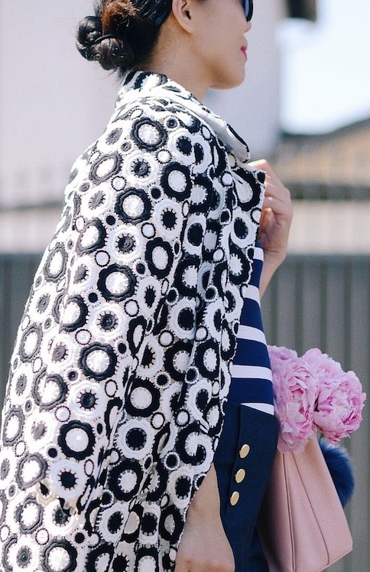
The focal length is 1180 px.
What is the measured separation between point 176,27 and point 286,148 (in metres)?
12.0

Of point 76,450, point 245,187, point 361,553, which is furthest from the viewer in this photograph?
point 361,553

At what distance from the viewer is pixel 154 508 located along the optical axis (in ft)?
5.89

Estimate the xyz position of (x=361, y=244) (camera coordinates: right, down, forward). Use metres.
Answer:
(1.90, -0.44, 12.73)

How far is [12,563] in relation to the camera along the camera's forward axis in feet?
5.67

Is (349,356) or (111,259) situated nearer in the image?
(111,259)

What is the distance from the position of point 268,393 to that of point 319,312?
3.96 meters

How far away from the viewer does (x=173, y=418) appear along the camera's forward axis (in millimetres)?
1815

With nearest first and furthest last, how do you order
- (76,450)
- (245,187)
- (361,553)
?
1. (76,450)
2. (245,187)
3. (361,553)

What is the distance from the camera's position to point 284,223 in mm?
2197

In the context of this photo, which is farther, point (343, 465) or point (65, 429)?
point (343, 465)

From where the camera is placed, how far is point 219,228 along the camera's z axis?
1.92 meters

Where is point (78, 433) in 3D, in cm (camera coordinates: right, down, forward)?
(-15, 21, 169)

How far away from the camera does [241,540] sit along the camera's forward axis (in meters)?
1.92

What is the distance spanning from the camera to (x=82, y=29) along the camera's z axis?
2.20 meters

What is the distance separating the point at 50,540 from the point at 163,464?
0.21 m

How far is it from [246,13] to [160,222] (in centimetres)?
58

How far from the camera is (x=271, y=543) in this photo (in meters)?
2.04

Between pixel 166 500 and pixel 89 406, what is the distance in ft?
0.68

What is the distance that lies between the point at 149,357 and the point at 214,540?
30 cm

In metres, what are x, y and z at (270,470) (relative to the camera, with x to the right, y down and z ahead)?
(0.15, 0.32, 2.00)

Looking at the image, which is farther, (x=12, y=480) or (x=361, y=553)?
(x=361, y=553)

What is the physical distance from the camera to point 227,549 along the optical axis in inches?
72.0
